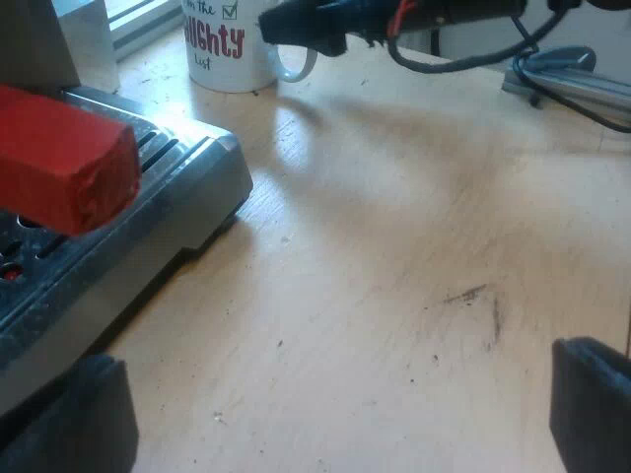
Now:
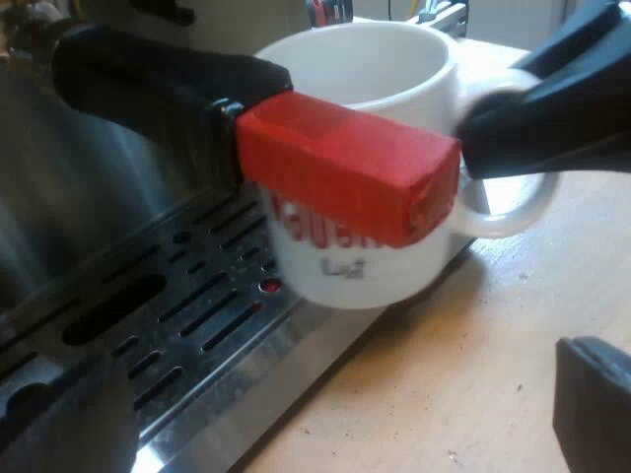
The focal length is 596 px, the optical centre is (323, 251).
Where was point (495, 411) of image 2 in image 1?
[258, 369]
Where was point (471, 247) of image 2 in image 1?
[237, 214]
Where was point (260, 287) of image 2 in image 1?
[1, 275]
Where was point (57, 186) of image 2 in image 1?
out of view
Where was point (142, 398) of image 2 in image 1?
out of view
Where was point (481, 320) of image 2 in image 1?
[246, 285]
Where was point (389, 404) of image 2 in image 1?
[156, 378]
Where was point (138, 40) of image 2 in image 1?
out of view
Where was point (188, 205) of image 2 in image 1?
out of view
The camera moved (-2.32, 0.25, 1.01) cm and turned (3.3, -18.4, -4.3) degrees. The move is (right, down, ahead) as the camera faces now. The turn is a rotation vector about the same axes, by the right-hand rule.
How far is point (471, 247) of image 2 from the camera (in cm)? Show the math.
In image 1: (237, 214)
Lens distortion: small
With the camera's turn undone = (237, 214) rotated by (-3.3, 18.4, 4.3) degrees = (432, 249)
Shift in x = 432 - 471 = -39 px
Pixels from centre = 432 - 323 = 109 px
Depth = (focal length · move right - pixels from centre · move ahead) / shift = (596 · (-2.32) - 109 · 1.01) / (-39) = (-1382.72 - 110.09) / (-39) = -1492.81 / (-39) = 38.3 cm
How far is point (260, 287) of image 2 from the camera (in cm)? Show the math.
In image 1: (1, 275)
Lens distortion: small
With the camera's turn undone = (1, 275) rotated by (-3.3, 18.4, 4.3) degrees = (215, 290)
Shift in x = 215 - 260 = -45 px
Pixels from centre = 215 - 323 = -108 px
Depth = (focal length · move right - pixels from centre · move ahead) / shift = (596 · (-2.32) - (-108) · 1.01) / (-45) = (-1382.72 - (-109.08)) / (-45) = -1273.64 / (-45) = 28.3 cm
